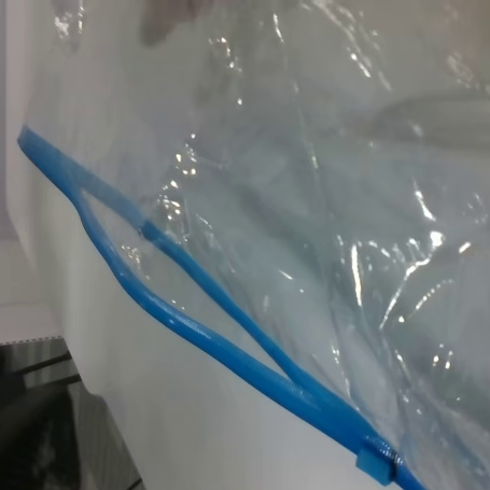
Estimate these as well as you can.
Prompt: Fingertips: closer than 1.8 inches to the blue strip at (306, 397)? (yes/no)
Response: No.

